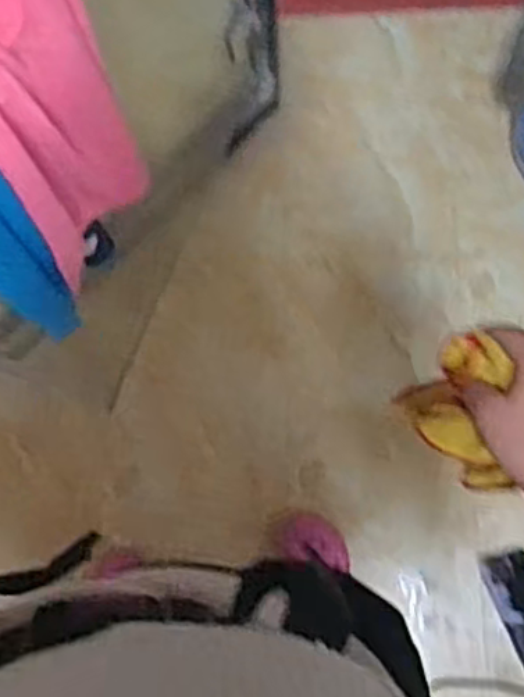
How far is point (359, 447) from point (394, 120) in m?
0.565

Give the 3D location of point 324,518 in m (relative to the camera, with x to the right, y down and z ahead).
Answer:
(0.101, 0.262, 1.465)

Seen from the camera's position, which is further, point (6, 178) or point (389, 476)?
point (389, 476)

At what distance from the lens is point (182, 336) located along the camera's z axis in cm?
149.1

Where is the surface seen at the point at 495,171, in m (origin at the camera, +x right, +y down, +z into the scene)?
(0.405, -0.305, 1.496)

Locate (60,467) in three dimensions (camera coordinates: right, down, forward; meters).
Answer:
(-0.314, 0.179, 1.487)

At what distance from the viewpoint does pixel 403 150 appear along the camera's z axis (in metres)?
1.525

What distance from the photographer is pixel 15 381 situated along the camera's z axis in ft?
4.873

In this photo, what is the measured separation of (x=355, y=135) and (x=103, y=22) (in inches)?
19.78

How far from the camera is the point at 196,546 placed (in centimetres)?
144.9

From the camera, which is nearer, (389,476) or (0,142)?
(0,142)

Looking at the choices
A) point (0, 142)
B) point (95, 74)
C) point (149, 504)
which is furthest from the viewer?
point (149, 504)

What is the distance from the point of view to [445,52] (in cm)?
154.4

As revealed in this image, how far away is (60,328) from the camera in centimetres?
87.2

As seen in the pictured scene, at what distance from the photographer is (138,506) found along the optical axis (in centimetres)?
145.4

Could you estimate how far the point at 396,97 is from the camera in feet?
4.990

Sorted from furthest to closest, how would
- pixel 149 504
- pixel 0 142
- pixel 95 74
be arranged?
pixel 149 504 → pixel 95 74 → pixel 0 142

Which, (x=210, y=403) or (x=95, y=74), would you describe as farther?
(x=210, y=403)

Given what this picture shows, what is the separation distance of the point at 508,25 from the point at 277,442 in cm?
86.1

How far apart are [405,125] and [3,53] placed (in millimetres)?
1093

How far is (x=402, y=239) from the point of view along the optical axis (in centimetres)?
153.5

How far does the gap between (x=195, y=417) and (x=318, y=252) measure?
34.6 cm

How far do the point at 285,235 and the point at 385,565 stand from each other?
0.557 meters
